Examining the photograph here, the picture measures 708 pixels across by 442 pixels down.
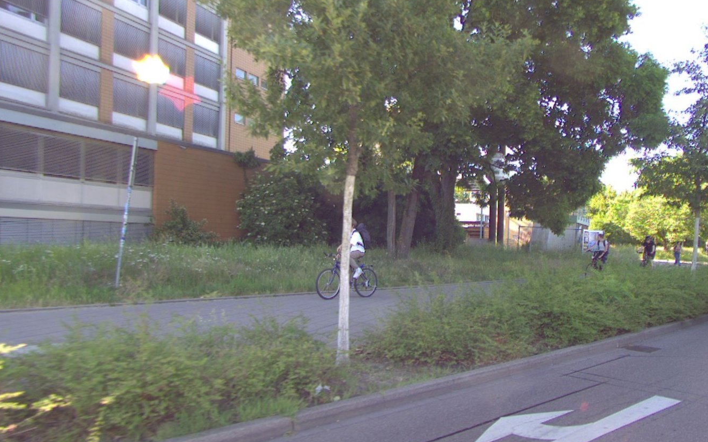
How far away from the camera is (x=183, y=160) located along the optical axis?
2317 centimetres

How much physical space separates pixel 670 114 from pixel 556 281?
7897mm

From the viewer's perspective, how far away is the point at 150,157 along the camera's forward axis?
22056mm

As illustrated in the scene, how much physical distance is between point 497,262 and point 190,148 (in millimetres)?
13778

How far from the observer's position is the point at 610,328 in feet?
27.5

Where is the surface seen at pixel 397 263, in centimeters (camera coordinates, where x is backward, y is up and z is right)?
(-1699, -131, 142)

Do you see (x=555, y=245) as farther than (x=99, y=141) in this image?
Yes

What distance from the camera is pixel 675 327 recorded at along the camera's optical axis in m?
9.47

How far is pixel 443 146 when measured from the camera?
48.8ft

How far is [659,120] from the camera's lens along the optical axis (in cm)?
1414

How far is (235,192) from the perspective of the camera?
84.4 feet

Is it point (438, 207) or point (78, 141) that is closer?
point (78, 141)

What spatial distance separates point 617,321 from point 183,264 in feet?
28.5

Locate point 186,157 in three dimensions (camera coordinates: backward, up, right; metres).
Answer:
(-23.35, 2.61, -7.13)

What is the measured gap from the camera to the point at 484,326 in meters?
7.07

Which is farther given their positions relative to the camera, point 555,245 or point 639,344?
point 555,245

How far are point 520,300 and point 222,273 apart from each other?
6.96 metres

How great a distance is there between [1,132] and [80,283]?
10.2 m

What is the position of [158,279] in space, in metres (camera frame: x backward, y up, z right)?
(-11.27, -1.17, -4.06)

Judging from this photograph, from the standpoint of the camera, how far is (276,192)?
2502 centimetres

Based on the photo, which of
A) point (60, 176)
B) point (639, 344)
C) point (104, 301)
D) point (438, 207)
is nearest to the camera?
point (639, 344)

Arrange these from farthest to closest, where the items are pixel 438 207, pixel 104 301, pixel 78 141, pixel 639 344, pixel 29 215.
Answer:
pixel 438 207, pixel 78 141, pixel 29 215, pixel 104 301, pixel 639 344

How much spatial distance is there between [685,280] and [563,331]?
540cm
